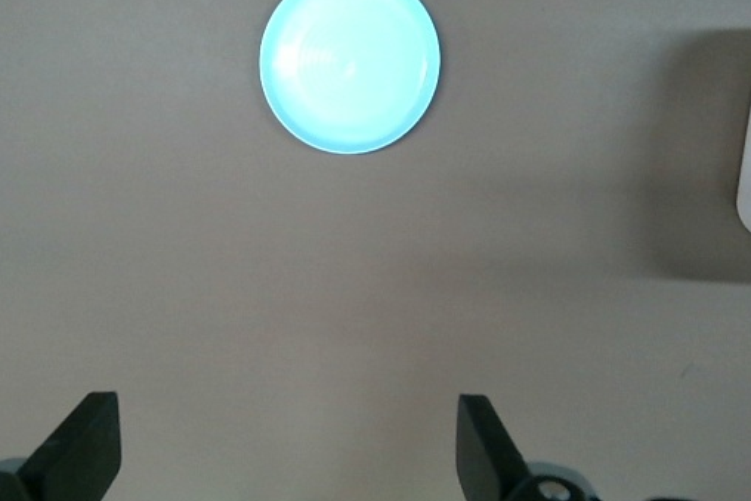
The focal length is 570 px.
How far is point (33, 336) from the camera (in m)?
0.703
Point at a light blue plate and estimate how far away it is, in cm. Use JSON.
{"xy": [351, 49], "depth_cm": 59.7}
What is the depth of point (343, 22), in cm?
59.2
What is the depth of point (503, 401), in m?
0.654
